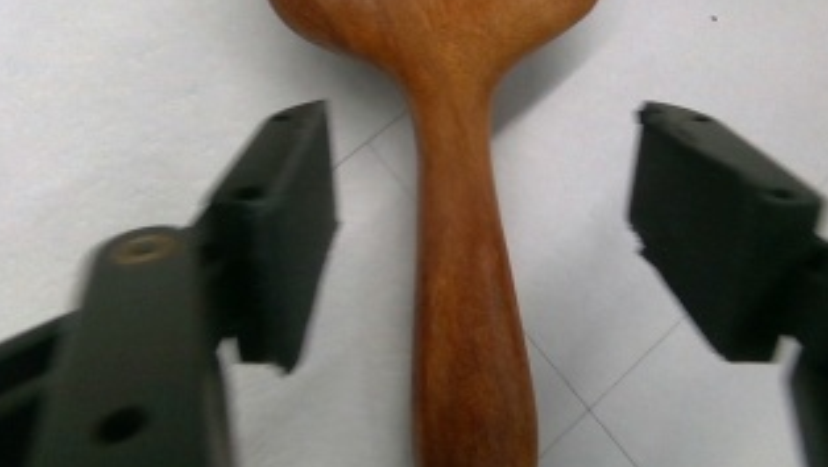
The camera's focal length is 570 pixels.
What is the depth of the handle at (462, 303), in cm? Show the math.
True span ~ 2.1 cm
Edge pixels: (419, 306), (516, 300)
Span in the image = sqrt((516 - 419)**2 + (306 - 300)**2) = 97 px
Distance = focal length * true span / span in the image = 570 * 2.1 / 97 = 12.3 cm
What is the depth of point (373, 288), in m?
0.15
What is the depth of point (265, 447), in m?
0.14
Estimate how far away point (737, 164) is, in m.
0.08
